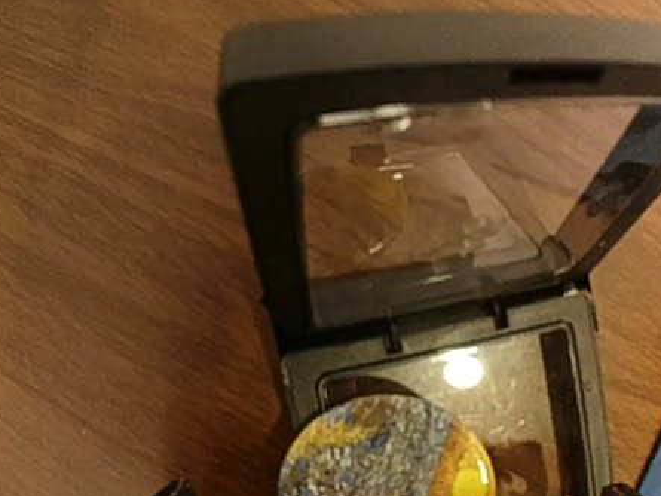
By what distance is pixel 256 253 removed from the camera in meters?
0.068

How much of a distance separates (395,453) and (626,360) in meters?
0.067

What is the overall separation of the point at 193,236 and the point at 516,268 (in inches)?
2.73

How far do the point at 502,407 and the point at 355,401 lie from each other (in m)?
0.033

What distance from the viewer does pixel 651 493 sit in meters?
0.104

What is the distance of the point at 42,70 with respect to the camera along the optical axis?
0.373 ft

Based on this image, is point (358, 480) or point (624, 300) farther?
point (624, 300)

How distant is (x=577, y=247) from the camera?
0.088 metres

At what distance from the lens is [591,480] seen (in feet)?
0.320

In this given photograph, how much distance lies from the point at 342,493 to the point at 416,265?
4.8cm

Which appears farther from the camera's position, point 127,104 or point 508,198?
point 127,104

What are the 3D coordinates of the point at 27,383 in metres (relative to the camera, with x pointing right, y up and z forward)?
(-0.075, -0.032, 0.105)

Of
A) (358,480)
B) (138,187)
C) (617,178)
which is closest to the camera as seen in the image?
(617,178)

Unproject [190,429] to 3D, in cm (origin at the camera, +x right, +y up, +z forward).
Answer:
(-3.2, -4.0, 10.5)

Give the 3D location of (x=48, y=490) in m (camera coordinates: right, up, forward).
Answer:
(-0.072, -0.059, 0.102)

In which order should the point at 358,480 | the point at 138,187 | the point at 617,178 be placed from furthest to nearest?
1. the point at 138,187
2. the point at 358,480
3. the point at 617,178

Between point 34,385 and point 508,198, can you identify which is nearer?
point 508,198

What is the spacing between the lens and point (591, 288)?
0.112m

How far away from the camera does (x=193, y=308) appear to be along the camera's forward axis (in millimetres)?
108

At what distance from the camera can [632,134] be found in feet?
0.191

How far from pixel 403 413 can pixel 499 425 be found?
0.024 metres

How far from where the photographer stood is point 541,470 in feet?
0.324
